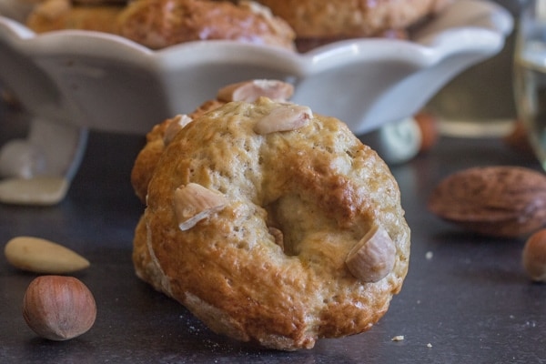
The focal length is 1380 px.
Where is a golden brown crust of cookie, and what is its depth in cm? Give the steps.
Location: (261, 199)
Opposite edges: (136, 166), (406, 270)
Apparent size = sqrt((406 - 136)^2 + (270 - 166)^2) = 289 px
True size ≈ 6.9 cm
Depth = focal length * true size / apparent size = 1380 * 6.9 / 289 = 32.9 cm
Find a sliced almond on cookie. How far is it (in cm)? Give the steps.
Location: (284, 119)
Opposite edges: (254, 127), (311, 111)
Apparent size = sqrt((311 - 254)^2 + (127 - 111)^2) = 59 px
True size ≈ 1.5 cm
Depth = focal length * true size / apparent size = 1380 * 1.5 / 59 = 35.1 cm
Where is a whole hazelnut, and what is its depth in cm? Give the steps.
Location: (58, 308)
Opposite edges: (23, 299), (96, 316)
Apparent size = sqrt((96 - 23)^2 + (316 - 299)^2) = 75 px
True size ≈ 1.8 cm
Depth = focal length * true size / apparent size = 1380 * 1.8 / 75 = 33.1 cm
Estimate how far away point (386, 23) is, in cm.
47.8
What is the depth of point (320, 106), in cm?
45.4
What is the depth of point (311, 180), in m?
0.33
